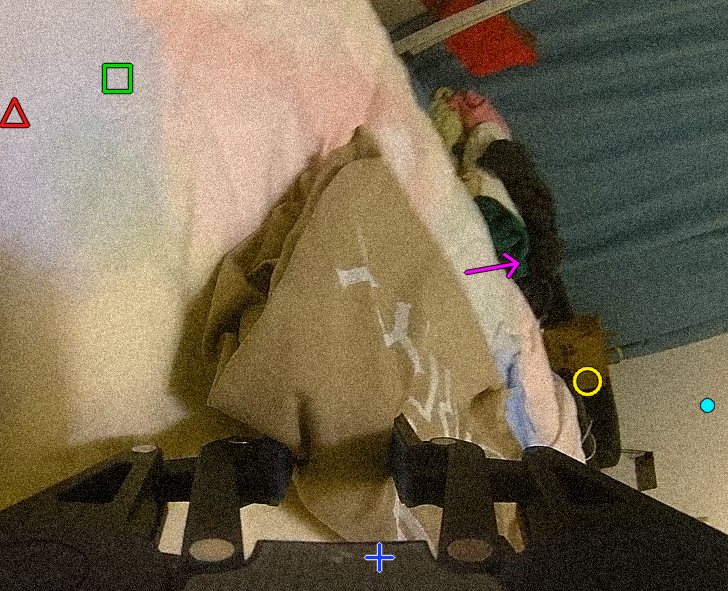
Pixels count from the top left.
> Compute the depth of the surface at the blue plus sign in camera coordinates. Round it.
The camera is separated from the surface at the blue plus sign by 6 centimeters.
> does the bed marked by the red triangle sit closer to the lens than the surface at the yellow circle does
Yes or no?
Yes.
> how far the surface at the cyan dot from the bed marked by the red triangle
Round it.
The Euclidean distance from the surface at the cyan dot to the bed marked by the red triangle measures 228 centimeters.
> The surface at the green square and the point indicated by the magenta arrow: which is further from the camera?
Depth comparison of the surface at the green square and the point indicated by the magenta arrow: the farther is the point indicated by the magenta arrow.
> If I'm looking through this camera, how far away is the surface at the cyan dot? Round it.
The scene depth at the surface at the cyan dot is 152 centimeters.
